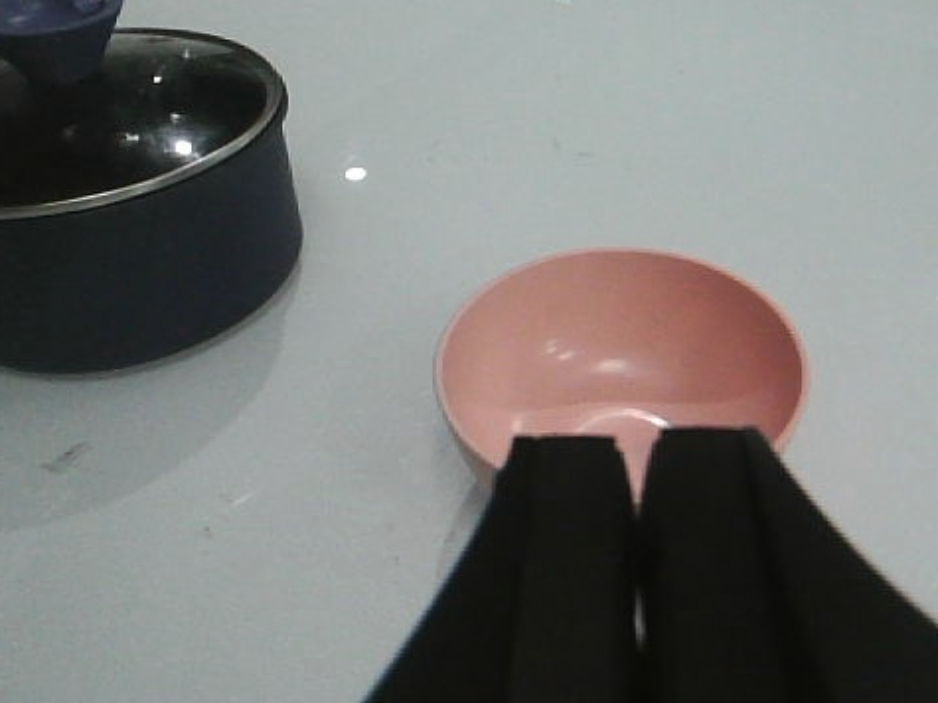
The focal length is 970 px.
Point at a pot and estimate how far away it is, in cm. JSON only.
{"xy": [143, 214], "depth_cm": 38.5}
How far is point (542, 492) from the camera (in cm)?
9.8
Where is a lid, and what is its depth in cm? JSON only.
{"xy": [174, 103], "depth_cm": 44.7}
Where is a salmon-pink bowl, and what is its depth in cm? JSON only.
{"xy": [605, 342], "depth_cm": 40.9}
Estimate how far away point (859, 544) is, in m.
0.357
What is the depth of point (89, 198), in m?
0.378
